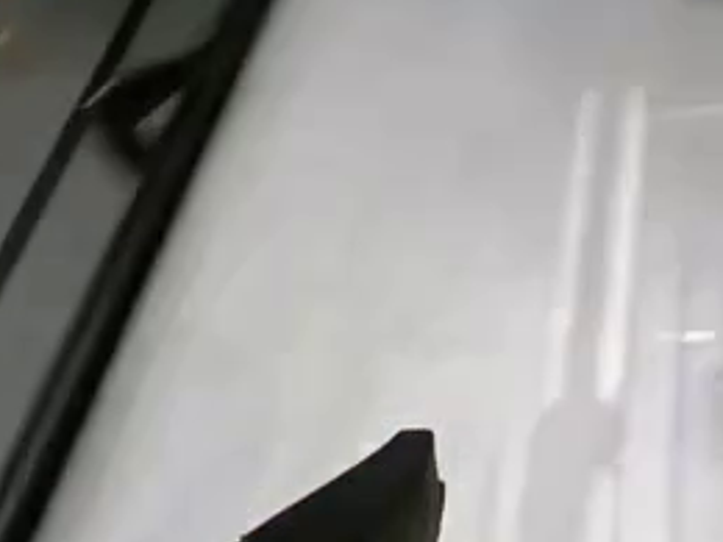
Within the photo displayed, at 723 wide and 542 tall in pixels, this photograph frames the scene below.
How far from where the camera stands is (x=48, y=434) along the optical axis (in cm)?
42.4

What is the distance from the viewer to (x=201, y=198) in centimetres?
50.0

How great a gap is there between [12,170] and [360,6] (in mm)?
2097

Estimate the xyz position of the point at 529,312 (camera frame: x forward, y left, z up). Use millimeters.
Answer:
(371, -71, -17)

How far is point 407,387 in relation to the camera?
37.4 centimetres

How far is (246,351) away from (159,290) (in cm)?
7.2

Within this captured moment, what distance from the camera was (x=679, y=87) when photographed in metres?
0.411

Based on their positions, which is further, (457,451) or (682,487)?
(457,451)

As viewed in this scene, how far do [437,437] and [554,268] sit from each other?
89 mm

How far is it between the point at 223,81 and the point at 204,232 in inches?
4.25

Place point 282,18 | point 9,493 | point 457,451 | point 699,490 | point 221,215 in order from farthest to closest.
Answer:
point 282,18 → point 221,215 → point 9,493 → point 457,451 → point 699,490

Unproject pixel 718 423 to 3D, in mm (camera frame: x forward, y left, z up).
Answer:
(307, -129, -55)

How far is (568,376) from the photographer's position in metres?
0.345

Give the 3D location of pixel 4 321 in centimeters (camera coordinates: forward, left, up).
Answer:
(206.8, 74.4, -11.2)

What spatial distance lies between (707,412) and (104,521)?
254 mm

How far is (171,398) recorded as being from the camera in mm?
423

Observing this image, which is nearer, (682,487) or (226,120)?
(682,487)

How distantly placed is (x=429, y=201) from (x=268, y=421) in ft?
0.416

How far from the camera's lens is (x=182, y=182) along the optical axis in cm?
51.1

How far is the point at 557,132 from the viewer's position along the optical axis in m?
0.427

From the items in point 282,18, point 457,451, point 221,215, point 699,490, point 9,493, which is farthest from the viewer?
point 282,18

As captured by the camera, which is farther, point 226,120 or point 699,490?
point 226,120

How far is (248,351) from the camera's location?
0.422m
